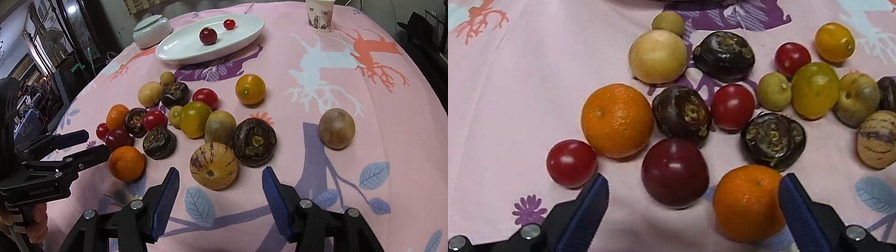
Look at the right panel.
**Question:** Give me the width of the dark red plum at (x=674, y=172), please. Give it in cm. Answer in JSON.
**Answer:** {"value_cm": 3.7}

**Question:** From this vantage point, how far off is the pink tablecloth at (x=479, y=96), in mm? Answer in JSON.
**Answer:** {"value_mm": 200}

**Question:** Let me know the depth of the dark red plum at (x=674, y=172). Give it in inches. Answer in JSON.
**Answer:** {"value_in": 5.6}

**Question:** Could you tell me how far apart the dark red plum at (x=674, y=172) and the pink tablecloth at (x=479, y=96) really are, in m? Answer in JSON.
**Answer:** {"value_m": 0.198}

